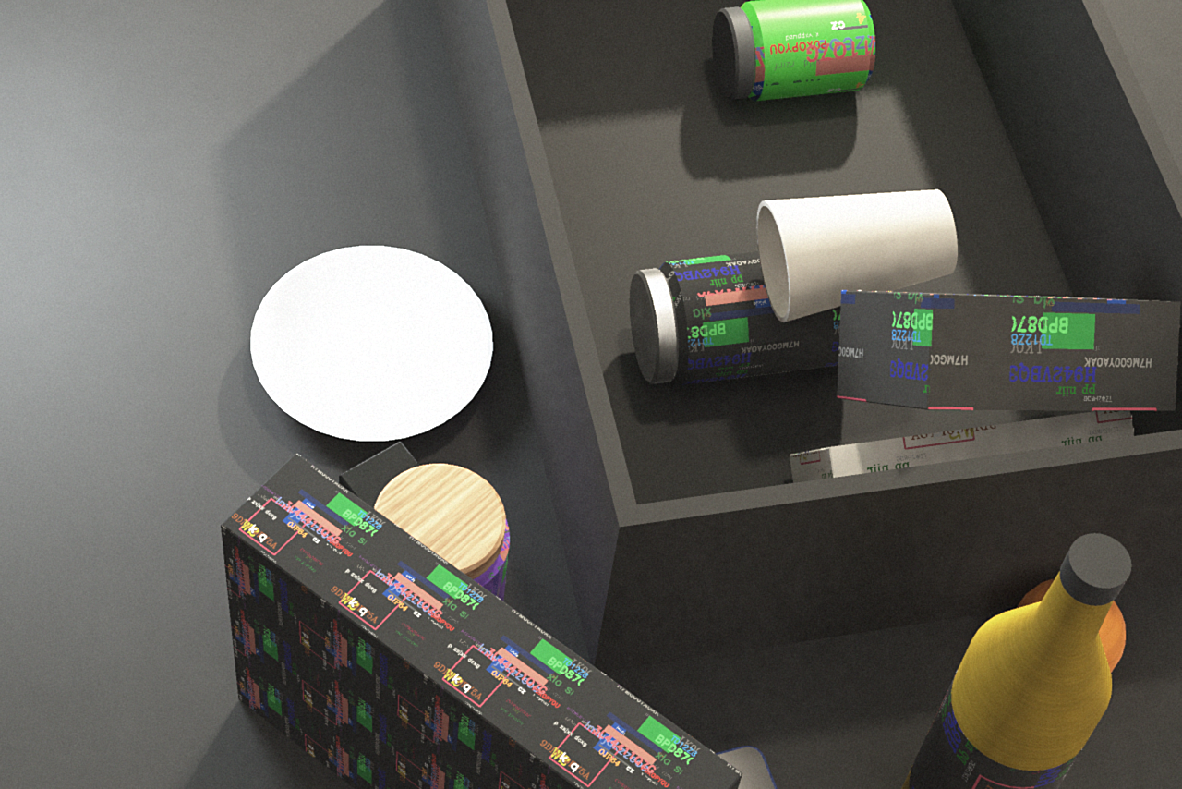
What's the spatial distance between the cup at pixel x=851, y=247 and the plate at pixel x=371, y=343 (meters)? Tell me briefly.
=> About 0.33 m.
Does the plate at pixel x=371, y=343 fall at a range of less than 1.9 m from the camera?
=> Yes
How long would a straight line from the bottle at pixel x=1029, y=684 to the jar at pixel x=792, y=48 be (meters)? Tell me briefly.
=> roughly 0.59 m
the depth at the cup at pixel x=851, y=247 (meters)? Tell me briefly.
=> Roughly 1.34 m.
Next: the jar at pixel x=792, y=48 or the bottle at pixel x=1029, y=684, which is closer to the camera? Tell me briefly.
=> The bottle, by the look of it.
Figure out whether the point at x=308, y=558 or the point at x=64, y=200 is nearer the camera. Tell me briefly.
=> The point at x=308, y=558, I think.
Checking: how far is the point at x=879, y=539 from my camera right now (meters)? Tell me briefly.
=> Maybe 1.26 m.
